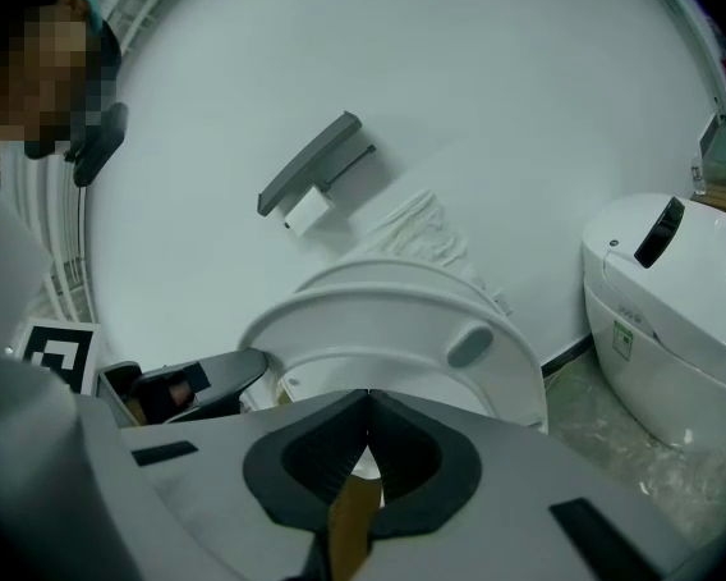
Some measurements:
Depth reading at pixel x=299, y=252 in m?
=> The camera is separated from pixel x=299, y=252 by 0.515 metres.
Depth reading at pixel x=520, y=167 in m?
=> The camera is separated from pixel x=520, y=167 by 0.337 metres.
Depth reading at pixel x=247, y=188 in m?
=> The camera is separated from pixel x=247, y=188 by 0.456 metres.
Depth reading at pixel x=224, y=190 in m?
=> The camera is separated from pixel x=224, y=190 by 0.463 metres.
Depth reading at pixel x=228, y=190 in m?
=> The camera is separated from pixel x=228, y=190 by 0.462 metres.
Depth reading at pixel x=263, y=266 in m?
=> The camera is separated from pixel x=263, y=266 by 0.546 metres.
I need to know: is pixel x=313, y=232 over 0.9 metres from the camera?
=> no
